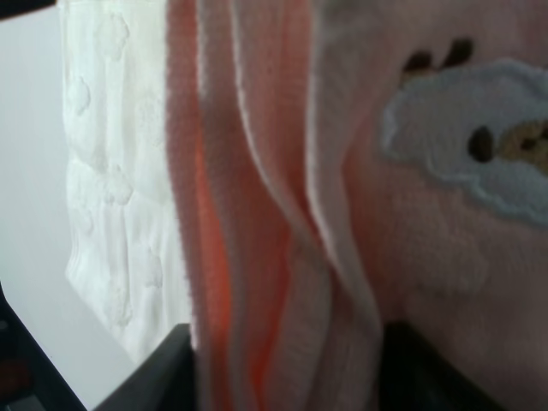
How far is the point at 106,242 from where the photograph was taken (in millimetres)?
357

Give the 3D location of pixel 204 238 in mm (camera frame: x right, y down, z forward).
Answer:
(-18, 8, 130)

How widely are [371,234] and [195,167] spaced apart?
0.046 meters

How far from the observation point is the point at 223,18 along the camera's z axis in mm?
123

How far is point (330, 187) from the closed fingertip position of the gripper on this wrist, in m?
0.036

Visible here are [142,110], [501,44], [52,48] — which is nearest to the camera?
[501,44]

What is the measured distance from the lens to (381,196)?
0.126 metres

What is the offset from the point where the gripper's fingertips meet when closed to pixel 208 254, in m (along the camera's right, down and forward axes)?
(-0.019, -0.018, 0.009)

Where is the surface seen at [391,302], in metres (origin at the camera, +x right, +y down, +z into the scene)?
(0.029, 0.024, 0.132)

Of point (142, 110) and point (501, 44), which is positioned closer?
point (501, 44)

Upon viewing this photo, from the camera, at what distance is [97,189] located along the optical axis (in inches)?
13.83

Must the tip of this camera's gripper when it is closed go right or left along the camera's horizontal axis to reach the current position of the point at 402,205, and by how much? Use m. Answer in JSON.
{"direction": "right", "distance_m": 0.028}

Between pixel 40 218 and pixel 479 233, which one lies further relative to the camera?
pixel 40 218

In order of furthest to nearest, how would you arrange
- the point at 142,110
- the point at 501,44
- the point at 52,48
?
the point at 52,48, the point at 142,110, the point at 501,44

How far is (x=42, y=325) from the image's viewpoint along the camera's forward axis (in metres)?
0.576

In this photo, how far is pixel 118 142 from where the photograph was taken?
12.29 inches

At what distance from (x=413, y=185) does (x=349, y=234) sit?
0.019 metres

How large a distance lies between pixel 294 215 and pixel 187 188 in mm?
27

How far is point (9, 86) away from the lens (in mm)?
484

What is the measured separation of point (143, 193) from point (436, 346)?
0.687ft

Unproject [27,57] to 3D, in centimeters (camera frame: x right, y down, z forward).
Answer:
(-20.1, -12.1, 42.7)

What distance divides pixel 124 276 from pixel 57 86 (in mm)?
153

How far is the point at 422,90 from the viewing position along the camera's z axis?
122 millimetres

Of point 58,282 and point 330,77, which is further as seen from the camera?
point 58,282

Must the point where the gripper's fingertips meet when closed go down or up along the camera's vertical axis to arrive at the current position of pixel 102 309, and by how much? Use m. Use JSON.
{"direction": "down", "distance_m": 0.046}

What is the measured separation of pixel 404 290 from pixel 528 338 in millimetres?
30

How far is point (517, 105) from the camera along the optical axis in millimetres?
119
